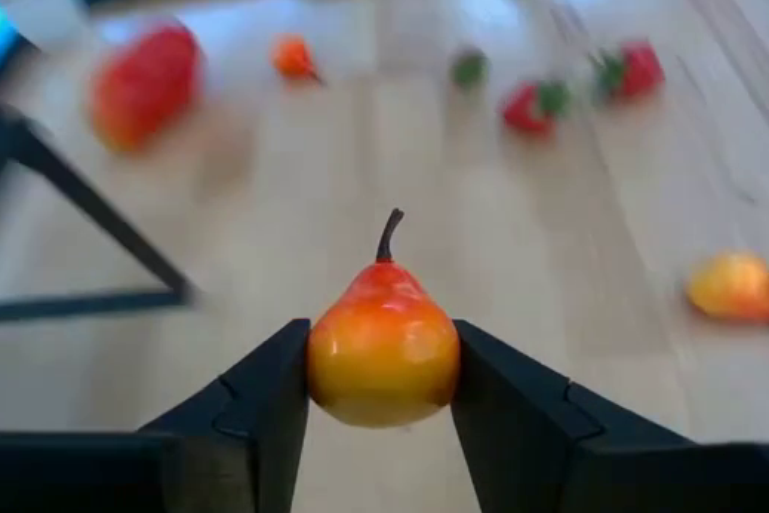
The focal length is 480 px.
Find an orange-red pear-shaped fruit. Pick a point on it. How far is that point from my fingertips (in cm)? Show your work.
Where the fingertips would meet: pixel (376, 341), depth ≈ 11.0 cm
Orange-red pear-shaped fruit: pixel (385, 349), depth ≈ 8.4 cm
Ahead = object depth − fingertip depth = 8.4 − 11.0 = -2.6 cm
Right of the fingertips ≈ -0.1 cm
Down from the fingertips ≈ -0.3 cm
Straight-line distance = √(ahead² + right² + down²) = √((-2.6)² + (-0.1)² + (-0.3)²) = 2.6 cm
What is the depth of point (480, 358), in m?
0.085
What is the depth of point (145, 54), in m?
0.375
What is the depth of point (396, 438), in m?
0.237
